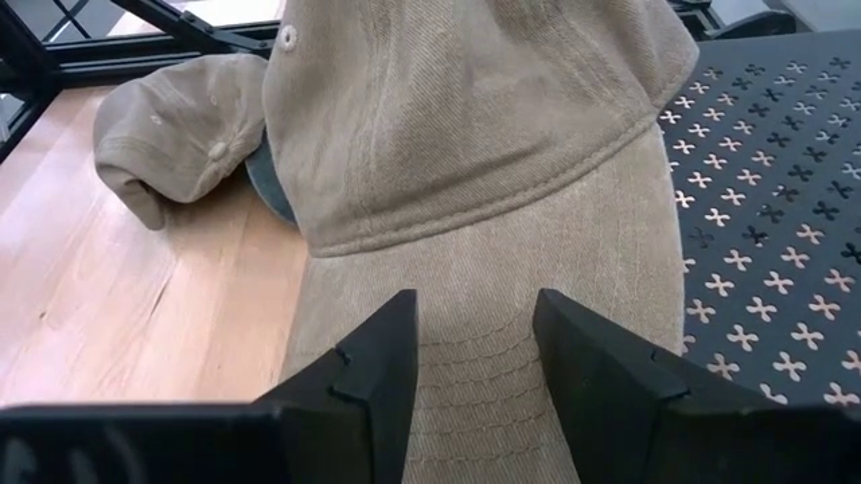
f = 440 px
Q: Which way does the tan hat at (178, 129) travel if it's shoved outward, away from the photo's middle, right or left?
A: left
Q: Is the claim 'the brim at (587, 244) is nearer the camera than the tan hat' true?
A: yes
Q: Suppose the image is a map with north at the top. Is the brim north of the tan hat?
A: no
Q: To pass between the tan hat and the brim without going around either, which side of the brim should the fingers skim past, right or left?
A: left
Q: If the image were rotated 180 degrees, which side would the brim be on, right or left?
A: left
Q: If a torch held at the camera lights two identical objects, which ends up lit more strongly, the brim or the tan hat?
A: the brim
